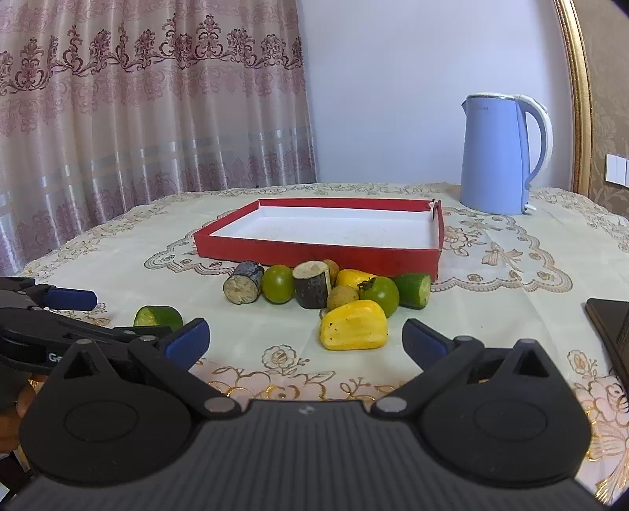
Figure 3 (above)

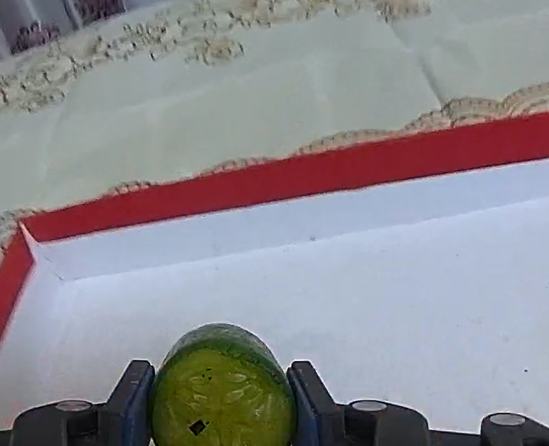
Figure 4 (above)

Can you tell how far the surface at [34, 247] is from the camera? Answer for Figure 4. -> ~23.9 cm
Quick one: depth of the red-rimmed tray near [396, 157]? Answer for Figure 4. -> ~22.0 cm
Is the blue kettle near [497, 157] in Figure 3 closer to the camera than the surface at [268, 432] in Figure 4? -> No
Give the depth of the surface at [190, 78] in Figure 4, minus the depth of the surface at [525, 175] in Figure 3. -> -6.1 cm
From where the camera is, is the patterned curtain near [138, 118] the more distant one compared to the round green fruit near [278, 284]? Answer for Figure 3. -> Yes
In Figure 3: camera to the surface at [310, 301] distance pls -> ~26.2 cm
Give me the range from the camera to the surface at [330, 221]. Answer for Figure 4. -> ~23.2 cm
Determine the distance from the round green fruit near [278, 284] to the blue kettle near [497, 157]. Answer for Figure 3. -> ~46.0 cm
